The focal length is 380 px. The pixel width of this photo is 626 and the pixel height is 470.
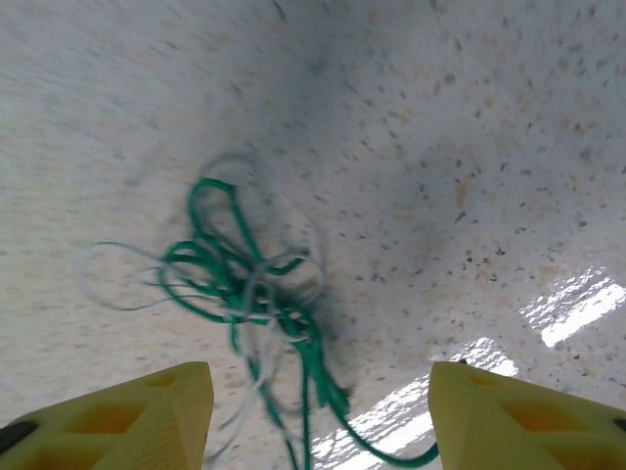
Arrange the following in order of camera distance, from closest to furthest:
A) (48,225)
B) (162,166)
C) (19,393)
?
(162,166) < (48,225) < (19,393)

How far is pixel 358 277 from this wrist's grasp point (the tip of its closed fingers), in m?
0.059

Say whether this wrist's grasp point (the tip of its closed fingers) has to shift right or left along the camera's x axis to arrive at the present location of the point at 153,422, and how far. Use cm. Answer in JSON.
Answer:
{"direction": "left", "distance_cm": 2.9}

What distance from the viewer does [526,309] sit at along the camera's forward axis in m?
0.130

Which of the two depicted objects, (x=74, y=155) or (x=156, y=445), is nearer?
(x=156, y=445)

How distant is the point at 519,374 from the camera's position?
134mm

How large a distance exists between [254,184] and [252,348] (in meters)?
0.070

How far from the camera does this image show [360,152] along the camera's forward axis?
5.43 inches

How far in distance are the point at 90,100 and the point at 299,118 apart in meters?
0.099

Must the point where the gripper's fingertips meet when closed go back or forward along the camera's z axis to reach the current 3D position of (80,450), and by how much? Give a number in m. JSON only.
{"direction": "back", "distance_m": 0.034}

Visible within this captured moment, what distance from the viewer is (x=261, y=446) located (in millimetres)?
172

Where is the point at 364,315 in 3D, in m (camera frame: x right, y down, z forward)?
(0.019, 0.030, 0.148)

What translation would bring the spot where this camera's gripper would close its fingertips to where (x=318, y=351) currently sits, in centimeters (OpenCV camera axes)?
(0.0, 1.0, 5.8)

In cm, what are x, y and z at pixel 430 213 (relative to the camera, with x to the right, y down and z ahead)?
(4.1, -0.9, 13.4)

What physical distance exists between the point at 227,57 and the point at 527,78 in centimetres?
10.6

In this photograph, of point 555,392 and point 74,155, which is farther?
point 74,155

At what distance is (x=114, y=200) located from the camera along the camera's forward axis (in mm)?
174

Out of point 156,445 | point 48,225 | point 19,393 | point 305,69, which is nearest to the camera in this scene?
point 156,445

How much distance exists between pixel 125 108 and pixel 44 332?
5.08 inches

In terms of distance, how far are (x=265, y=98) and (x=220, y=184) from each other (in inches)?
1.51

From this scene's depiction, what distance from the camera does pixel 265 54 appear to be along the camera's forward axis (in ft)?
0.466

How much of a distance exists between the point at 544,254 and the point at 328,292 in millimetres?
77

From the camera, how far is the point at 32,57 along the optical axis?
17.4cm

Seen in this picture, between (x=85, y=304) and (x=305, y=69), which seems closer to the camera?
(x=305, y=69)

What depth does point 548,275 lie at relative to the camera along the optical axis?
0.415 ft

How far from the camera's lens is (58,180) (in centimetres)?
18.2

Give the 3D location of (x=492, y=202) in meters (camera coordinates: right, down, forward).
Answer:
(0.060, -0.012, 0.128)
